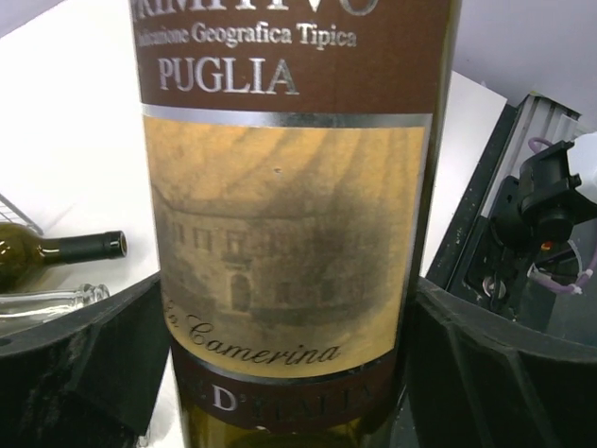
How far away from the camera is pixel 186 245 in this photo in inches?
3.12

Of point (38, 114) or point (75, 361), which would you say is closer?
point (75, 361)

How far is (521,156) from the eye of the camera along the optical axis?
57.9cm

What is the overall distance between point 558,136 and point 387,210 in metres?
0.687

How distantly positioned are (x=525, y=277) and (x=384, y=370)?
1.544ft

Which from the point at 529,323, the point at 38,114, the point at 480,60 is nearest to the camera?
the point at 529,323

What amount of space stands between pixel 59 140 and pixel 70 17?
9.88 inches

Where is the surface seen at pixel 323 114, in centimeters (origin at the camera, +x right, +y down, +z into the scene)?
(0.4, -2.0, 6.7)

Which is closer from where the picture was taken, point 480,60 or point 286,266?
point 286,266

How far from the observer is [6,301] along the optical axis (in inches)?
10.32

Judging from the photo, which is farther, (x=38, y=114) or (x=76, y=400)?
(x=38, y=114)

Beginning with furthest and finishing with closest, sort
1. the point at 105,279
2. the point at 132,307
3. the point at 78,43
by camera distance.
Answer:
the point at 78,43, the point at 105,279, the point at 132,307

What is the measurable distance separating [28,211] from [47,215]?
2.2cm

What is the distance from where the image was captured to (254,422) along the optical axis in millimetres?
90

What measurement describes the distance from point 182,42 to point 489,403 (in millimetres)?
89

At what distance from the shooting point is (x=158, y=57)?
71mm

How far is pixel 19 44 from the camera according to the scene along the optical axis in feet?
1.828

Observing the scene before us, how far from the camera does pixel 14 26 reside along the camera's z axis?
22.43 inches

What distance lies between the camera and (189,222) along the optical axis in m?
0.077

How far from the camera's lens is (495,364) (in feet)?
0.225

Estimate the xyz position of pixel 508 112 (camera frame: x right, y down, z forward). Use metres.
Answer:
(0.361, -0.191, 0.630)

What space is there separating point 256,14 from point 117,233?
37.7 cm

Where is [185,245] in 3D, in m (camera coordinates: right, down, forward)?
(-0.024, 0.005, 0.079)
